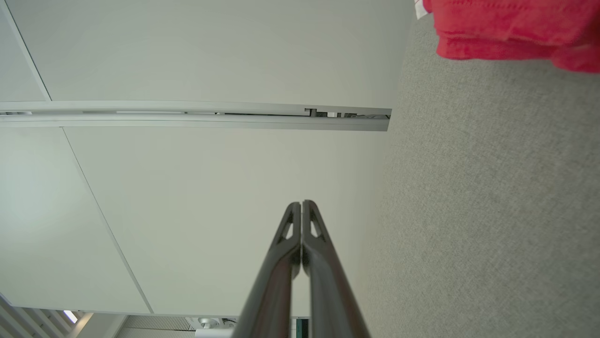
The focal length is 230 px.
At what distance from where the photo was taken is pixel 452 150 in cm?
20.6

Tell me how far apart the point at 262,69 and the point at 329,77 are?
0.17 m

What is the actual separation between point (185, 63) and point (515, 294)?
695 millimetres

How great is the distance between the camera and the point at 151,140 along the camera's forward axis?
0.64m

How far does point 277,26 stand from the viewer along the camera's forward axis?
20.91 inches

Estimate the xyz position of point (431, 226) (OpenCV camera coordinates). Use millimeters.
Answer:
(132, 40, 233)

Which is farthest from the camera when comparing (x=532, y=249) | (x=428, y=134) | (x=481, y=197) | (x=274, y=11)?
(x=274, y=11)

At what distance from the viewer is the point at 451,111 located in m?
0.21

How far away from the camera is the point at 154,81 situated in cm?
57.3

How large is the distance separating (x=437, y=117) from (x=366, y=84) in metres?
0.42

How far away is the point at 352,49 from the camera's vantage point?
56.9 centimetres

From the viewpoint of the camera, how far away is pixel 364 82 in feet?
1.98

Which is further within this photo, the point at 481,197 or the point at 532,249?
the point at 481,197

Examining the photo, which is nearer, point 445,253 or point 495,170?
point 495,170

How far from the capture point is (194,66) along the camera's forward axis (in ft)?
1.84

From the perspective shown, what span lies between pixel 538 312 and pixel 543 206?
61 mm

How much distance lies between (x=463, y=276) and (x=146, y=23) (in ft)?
2.40

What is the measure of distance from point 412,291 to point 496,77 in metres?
0.23

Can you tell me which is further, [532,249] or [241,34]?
[241,34]

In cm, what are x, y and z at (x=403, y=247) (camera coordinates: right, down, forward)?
(13.2, 7.6, 29.3)

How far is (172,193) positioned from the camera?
725 mm

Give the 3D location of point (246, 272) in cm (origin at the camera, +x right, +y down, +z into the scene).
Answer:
(-20.9, 32.9, 89.7)

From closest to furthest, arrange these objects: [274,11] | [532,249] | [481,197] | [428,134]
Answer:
[532,249] → [481,197] → [428,134] → [274,11]
